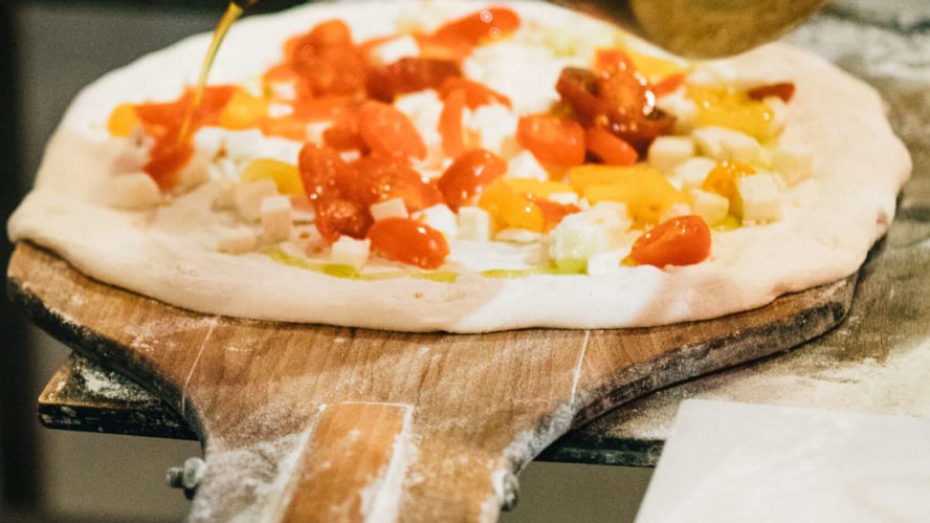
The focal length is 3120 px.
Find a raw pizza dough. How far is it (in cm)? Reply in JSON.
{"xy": [459, 295], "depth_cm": 113.9}
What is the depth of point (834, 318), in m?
1.142
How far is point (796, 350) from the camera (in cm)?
113.5
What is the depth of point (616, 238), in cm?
118.2
